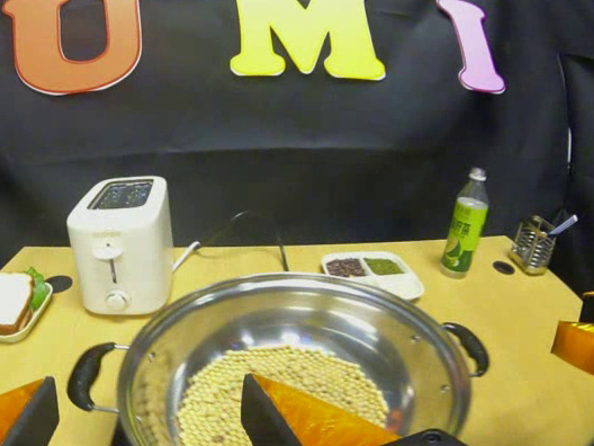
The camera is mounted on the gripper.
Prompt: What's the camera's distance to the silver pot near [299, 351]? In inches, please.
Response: Somewhere near 14.0 in.

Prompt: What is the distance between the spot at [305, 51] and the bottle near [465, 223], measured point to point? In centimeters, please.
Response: Close to 44.7 cm.

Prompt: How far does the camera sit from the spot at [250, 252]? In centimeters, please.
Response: That's 65.9 cm.

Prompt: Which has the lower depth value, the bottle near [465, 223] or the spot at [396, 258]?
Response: Should be the bottle near [465, 223].

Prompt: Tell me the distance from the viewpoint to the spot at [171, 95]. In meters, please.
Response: About 0.586 m from the camera.

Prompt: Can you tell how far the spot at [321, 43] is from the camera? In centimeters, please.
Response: It's 63.7 cm away.

